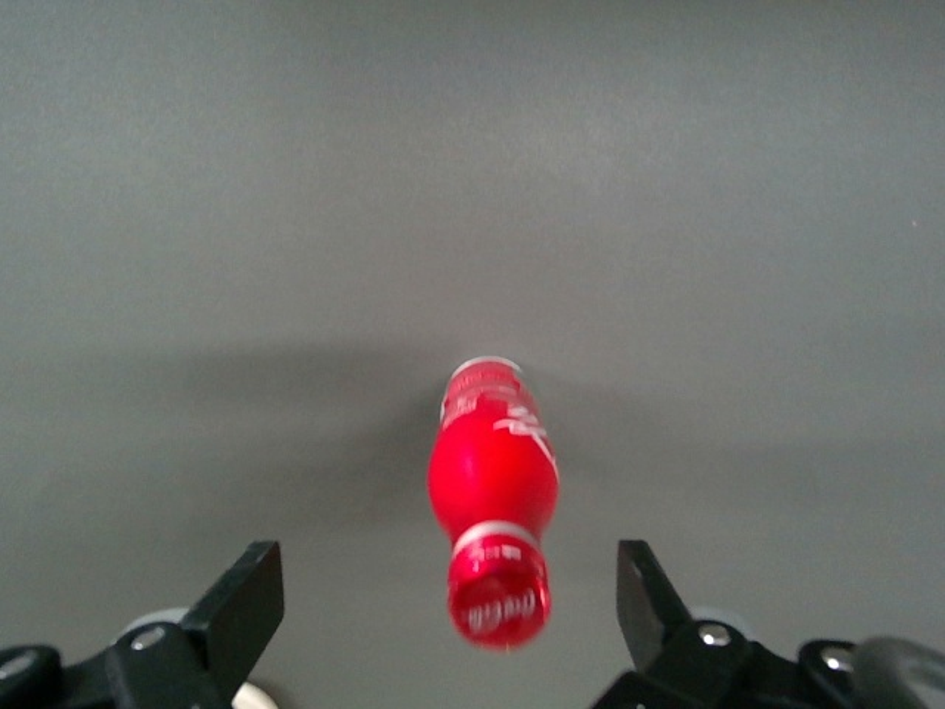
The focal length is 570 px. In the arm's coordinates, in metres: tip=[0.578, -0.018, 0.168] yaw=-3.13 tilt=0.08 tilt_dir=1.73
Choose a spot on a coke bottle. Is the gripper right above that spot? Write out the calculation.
Coke bottle: pixel (492, 499)
Spot straight below the gripper: (446, 520)
Error right in the picture ~ 0.014 m
Error up in the picture ~ 0.007 m
Picture right, in the arm's axes = (cos(yaw), sin(yaw)) = (cos(-3.13), sin(-3.13)) = (-1.000, -0.012)
Picture up, in the arm's axes = (-sin(yaw), cos(yaw)) = (0.012, -1.000)
Move = error right * picture right + error up * picture up = 0.014 * (-1.000, -0.012) + 0.007 * (0.012, -1.000) = (-0.014, -0.007) m
New position = tip + move = (0.578, -0.018) + (-0.014, -0.007) = (0.564, -0.025) m
Distance to move = sqrt((-0.014)**2 + (-0.007)**2) = 0.016 m
Lined up (within 0.02 m)? 0.016 < 0.02, so yes
